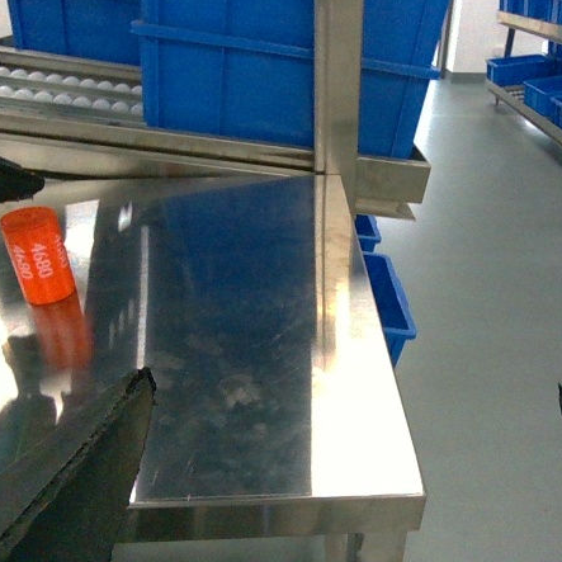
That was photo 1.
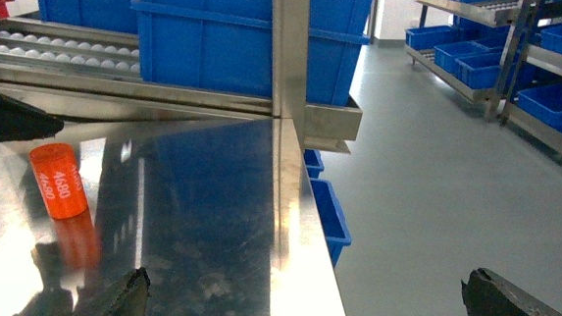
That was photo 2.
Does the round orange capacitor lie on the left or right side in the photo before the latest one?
left

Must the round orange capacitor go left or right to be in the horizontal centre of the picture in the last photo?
right

